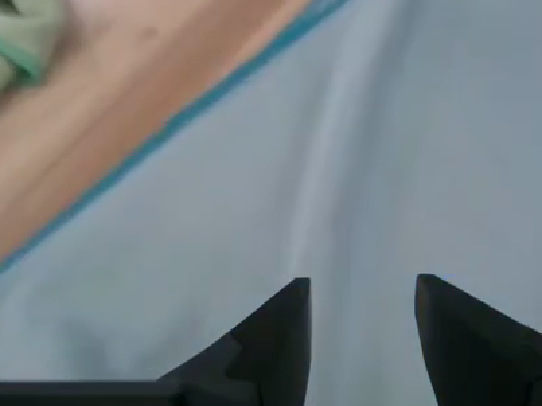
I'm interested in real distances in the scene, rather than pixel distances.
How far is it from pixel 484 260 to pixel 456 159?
5.1cm

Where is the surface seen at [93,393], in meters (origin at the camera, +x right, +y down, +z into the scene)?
(-0.014, 0.015, 0.036)

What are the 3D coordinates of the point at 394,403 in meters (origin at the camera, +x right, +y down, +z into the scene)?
(0.043, 0.070, 0.145)

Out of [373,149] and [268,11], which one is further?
[268,11]

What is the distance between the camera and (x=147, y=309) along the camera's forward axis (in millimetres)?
170

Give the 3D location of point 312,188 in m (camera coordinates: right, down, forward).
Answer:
(0.019, -0.006, 0.192)

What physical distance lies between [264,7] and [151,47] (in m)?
0.07

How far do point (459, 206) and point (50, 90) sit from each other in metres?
0.21

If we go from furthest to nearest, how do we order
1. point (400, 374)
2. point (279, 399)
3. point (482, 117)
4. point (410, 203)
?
point (482, 117)
point (410, 203)
point (400, 374)
point (279, 399)

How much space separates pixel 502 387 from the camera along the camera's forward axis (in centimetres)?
6.0

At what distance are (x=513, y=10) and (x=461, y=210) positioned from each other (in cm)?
14.7

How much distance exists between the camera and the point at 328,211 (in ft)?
0.61

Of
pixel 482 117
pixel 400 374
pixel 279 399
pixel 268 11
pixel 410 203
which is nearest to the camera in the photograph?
pixel 279 399

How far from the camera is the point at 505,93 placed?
21.3 cm

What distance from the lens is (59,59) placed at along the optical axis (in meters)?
0.24

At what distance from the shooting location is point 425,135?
7.99 inches

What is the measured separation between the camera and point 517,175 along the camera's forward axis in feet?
0.62

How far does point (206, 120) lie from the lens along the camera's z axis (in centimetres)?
21.5

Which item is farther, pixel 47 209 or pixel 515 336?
pixel 47 209

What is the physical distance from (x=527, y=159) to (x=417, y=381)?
0.385 ft

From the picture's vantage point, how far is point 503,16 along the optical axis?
0.24m

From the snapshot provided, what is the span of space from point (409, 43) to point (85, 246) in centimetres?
19.1

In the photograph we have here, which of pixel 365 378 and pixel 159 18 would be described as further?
pixel 159 18
